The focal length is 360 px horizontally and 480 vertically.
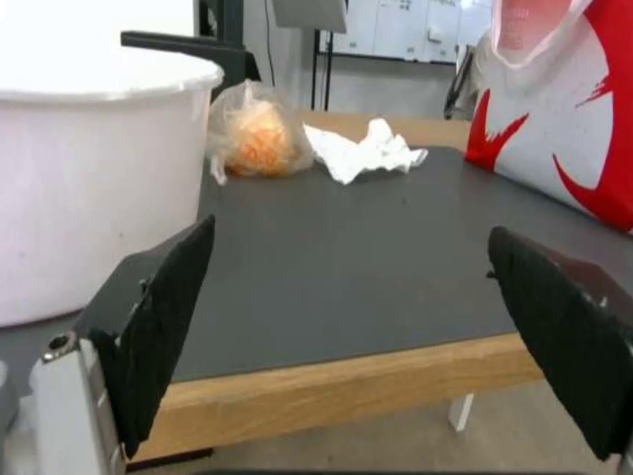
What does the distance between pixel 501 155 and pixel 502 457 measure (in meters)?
0.935

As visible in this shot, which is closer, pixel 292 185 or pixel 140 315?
pixel 140 315

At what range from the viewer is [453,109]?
8.164 ft

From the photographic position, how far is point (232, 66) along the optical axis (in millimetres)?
633

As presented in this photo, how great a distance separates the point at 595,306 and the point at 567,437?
1.453 m

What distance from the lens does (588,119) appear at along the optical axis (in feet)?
1.162

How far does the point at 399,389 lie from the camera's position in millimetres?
189

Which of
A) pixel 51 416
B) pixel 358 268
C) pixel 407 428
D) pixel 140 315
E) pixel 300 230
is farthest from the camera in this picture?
pixel 407 428

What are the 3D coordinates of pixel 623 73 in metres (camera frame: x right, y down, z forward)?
(0.282, -0.113, 0.321)

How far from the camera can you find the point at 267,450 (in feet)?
3.494

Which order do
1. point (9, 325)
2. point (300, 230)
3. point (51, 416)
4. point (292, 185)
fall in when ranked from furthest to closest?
point (292, 185) → point (300, 230) → point (9, 325) → point (51, 416)

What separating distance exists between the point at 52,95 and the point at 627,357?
0.187 meters

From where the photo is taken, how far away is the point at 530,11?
0.385m

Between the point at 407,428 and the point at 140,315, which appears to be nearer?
the point at 140,315

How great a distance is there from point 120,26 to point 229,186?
51.0 centimetres

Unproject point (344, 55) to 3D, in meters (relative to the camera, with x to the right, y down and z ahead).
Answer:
(0.235, -1.116, 2.934)

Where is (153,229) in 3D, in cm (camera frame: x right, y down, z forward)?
(-9.2, -0.4, 20.4)

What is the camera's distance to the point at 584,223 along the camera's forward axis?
0.369 meters

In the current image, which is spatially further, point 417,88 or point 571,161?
point 417,88

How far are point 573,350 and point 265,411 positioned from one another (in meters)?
0.126

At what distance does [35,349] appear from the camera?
6.59 inches

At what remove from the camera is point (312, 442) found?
3.607 ft

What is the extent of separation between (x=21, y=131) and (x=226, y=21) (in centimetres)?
78.8
